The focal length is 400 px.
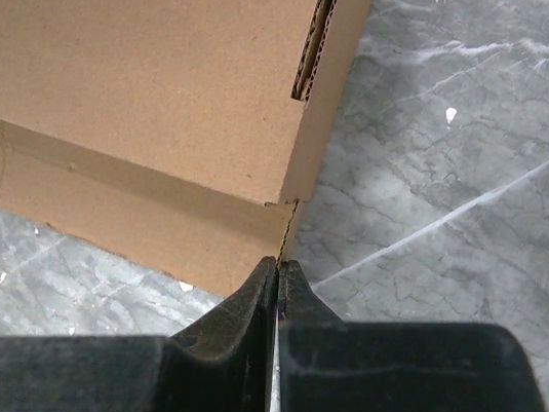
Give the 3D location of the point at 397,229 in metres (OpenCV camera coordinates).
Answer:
(0.049, 0.009, 0.157)

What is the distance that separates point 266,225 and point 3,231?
0.462ft

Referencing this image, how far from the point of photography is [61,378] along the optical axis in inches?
1.26

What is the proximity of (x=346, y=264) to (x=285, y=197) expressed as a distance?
0.053 m

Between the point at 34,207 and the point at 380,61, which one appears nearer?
the point at 380,61

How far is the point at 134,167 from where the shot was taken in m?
0.182

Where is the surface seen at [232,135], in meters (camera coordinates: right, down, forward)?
(-0.012, -0.020, 0.119)

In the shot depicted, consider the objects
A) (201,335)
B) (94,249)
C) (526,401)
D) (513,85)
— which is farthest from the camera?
(94,249)

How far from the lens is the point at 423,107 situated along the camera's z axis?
0.500 feet

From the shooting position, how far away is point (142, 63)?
126 millimetres

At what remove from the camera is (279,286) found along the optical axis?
0.381 ft

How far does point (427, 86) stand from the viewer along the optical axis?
0.498 feet

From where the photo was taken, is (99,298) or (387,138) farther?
(99,298)

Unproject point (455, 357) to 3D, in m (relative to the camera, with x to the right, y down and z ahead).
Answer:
(0.015, 0.012, 0.032)

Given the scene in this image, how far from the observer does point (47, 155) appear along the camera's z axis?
7.69 inches

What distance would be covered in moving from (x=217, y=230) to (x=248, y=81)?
0.248 ft

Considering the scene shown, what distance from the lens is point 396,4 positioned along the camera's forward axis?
0.154 m

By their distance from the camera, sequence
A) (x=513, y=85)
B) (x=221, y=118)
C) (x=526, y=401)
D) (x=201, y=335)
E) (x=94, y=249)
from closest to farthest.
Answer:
(x=526, y=401), (x=201, y=335), (x=221, y=118), (x=513, y=85), (x=94, y=249)

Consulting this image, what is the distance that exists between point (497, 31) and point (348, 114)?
6.1 centimetres

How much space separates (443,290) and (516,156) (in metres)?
0.057

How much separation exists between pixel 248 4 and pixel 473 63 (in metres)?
0.087

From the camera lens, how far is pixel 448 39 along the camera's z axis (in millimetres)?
149
